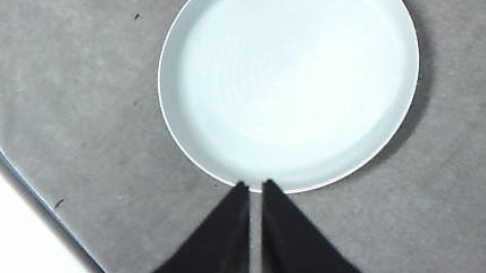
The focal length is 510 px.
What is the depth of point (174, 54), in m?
0.389
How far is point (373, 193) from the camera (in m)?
0.327
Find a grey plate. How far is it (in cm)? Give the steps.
Location: (220, 145)
Edge pixels: (161, 51), (415, 86)
Size in pixels = √((415 − 161)² + (86 − 51)²) = 256 px
True size ≈ 18.4 cm
Depth = focal length × true size ÷ size in pixels = 510 × 18.4 ÷ 256 = 36.7 cm
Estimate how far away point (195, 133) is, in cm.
36.5
